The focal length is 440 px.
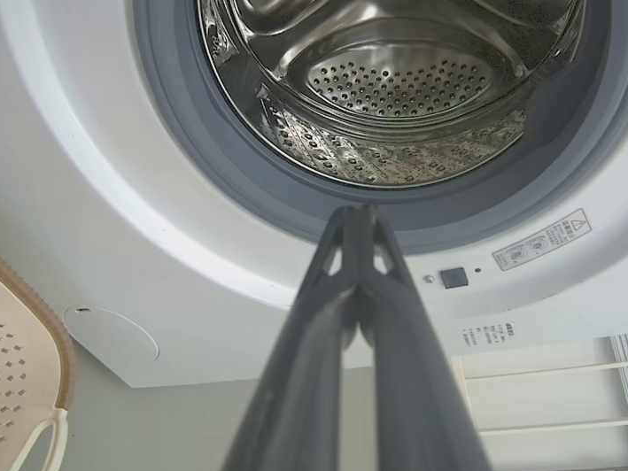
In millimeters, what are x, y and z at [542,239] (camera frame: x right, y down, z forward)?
(192, 4, 351)

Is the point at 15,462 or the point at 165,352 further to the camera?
the point at 165,352

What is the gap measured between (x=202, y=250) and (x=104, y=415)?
1.100 ft

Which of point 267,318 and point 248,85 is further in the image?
point 248,85

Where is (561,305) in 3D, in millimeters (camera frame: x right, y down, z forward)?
(218, 64, 370)

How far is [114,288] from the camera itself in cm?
47.2

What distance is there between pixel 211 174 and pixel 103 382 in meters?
0.400

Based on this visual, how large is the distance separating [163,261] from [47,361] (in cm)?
13.4

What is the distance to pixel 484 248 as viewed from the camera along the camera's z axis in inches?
14.62

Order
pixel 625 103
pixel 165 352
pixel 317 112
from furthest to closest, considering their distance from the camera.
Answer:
pixel 317 112, pixel 165 352, pixel 625 103

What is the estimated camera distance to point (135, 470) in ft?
2.114

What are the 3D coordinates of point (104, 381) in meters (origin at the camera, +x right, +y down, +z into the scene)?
(-0.277, 0.193, 0.627)

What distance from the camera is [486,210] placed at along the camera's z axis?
34.3 cm

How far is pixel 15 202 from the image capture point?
0.415 m

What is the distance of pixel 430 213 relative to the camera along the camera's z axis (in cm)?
38.1

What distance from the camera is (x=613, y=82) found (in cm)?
25.3

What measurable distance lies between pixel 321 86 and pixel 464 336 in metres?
0.480

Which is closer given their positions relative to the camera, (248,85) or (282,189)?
(282,189)

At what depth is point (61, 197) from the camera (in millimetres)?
397

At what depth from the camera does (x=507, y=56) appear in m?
0.626

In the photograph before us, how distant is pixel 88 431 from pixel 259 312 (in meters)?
0.319

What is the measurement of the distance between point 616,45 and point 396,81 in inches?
18.94

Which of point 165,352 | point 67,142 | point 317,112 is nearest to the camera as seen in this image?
point 67,142
